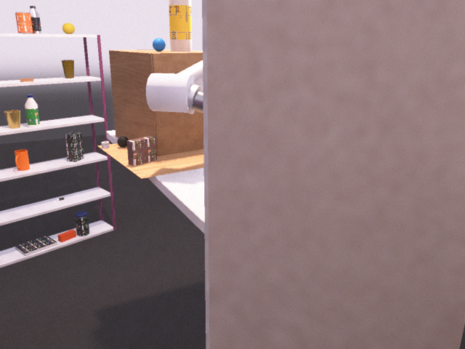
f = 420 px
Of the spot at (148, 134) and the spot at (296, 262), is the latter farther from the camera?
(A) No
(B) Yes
A
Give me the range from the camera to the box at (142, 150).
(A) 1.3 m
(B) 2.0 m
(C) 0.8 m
A
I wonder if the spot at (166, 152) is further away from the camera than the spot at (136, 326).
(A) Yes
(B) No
B
